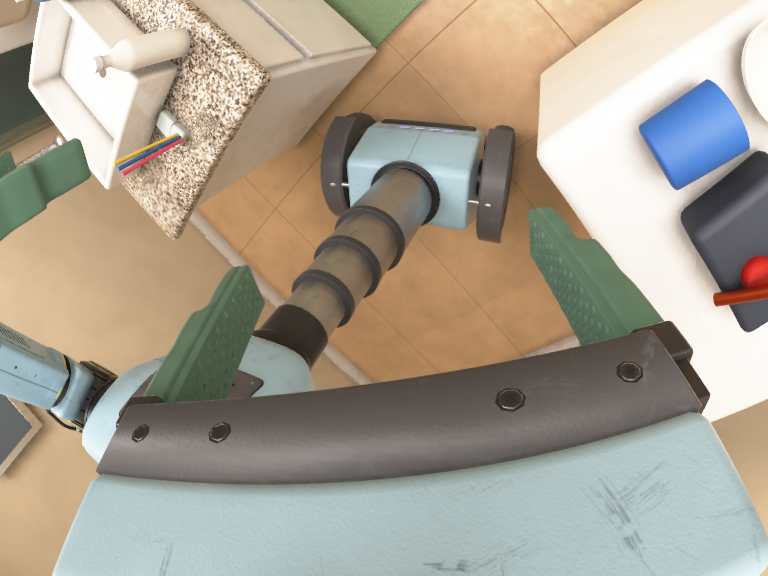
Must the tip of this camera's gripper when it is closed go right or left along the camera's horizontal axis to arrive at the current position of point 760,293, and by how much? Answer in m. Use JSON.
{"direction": "right", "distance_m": 0.384}

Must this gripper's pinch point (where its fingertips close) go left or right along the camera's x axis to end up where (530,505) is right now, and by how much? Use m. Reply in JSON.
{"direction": "right", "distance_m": 0.017}

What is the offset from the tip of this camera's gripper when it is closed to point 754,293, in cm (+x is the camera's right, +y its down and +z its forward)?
(38.2, 1.7, 13.3)

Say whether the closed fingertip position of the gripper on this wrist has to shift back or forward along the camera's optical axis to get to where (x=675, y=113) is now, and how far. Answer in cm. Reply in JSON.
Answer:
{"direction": "forward", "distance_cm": 12.1}

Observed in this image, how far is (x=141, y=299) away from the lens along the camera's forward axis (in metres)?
1.573

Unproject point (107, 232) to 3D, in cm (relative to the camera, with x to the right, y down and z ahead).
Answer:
(-131.6, -26.4, 156.5)

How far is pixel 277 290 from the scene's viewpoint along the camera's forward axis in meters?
2.078

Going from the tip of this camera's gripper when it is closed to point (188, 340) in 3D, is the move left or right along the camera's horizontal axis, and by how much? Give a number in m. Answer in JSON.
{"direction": "left", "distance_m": 0.064}

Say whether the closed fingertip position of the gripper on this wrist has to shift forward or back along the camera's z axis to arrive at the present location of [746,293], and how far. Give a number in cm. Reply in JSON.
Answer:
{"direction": "forward", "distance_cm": 14.2}

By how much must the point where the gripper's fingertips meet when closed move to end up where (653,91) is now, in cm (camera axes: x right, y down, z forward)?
(27.8, -19.2, 15.8)

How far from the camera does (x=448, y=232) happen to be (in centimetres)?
149.7

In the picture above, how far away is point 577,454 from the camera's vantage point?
4.6 centimetres

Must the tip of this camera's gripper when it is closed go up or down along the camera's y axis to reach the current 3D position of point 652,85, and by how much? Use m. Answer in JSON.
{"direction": "up", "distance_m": 0.198}

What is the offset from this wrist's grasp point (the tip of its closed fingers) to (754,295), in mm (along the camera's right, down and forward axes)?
(382, 19, 133)

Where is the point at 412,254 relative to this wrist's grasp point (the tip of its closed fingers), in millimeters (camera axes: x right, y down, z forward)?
(115, -126, 1468)

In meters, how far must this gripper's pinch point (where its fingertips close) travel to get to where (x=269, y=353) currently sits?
0.389

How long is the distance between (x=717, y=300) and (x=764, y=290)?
0.063 meters

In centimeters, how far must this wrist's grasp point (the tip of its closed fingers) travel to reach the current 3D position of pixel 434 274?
150.3
